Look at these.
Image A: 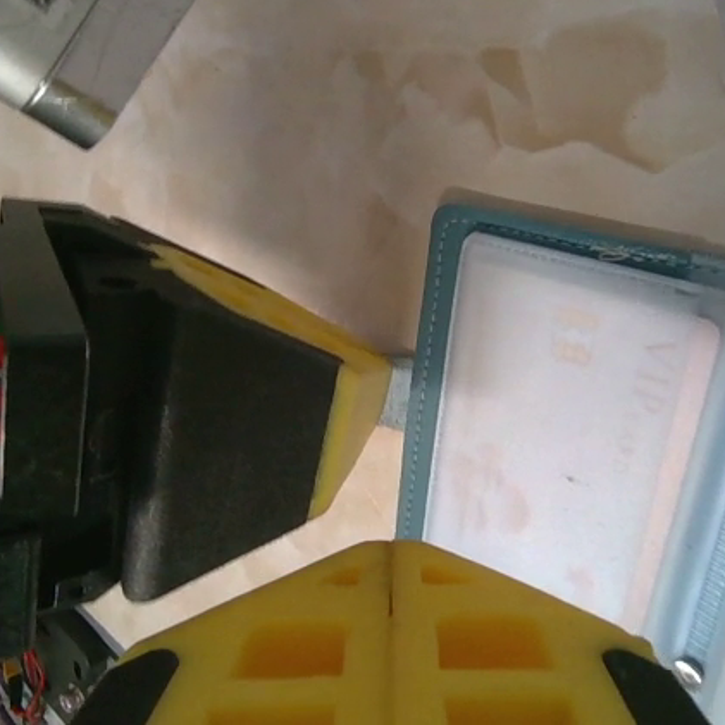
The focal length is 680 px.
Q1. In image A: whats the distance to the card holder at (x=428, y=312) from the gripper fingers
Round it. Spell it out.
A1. Three inches

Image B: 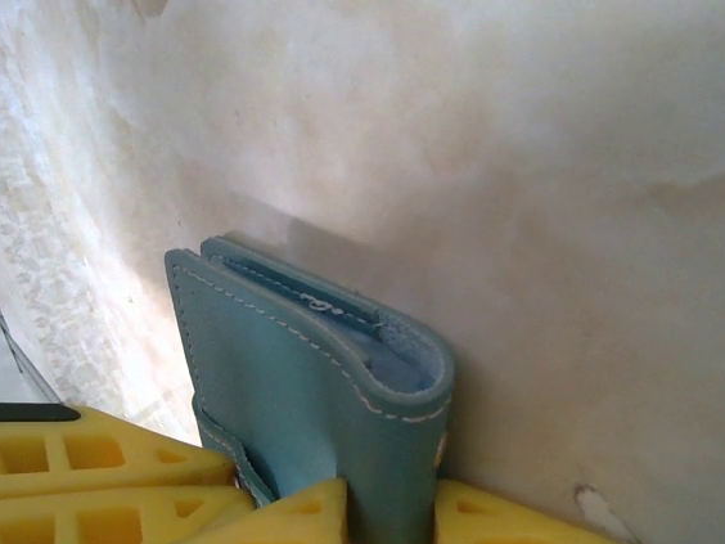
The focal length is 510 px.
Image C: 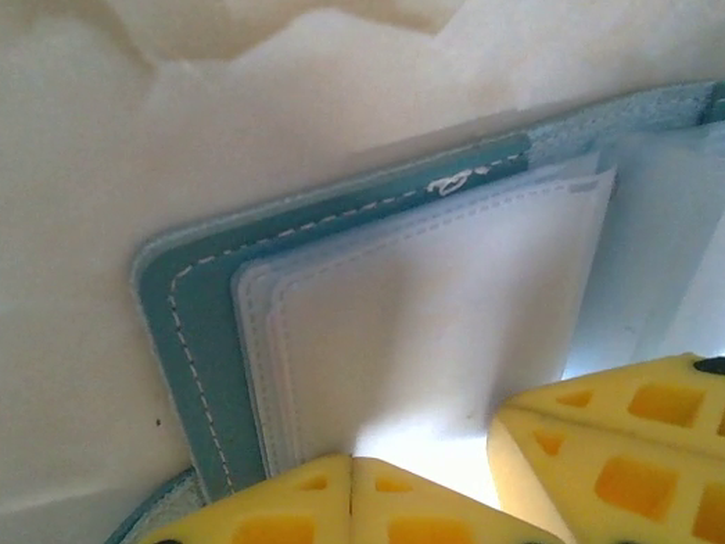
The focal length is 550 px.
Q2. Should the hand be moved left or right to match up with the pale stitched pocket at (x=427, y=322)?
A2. Right

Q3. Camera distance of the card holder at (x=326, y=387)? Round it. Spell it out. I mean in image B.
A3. Three inches

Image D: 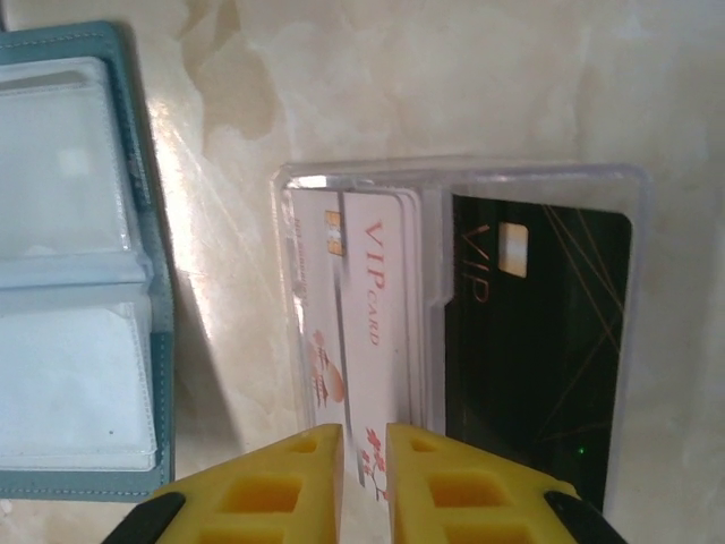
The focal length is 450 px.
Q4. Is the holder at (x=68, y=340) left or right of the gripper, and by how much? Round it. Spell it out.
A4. Four inches left

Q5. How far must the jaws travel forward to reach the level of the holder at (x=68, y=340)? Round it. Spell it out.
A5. Two inches

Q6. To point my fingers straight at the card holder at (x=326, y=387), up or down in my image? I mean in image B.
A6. Up

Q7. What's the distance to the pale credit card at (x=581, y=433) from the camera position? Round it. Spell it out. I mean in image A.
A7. Six inches

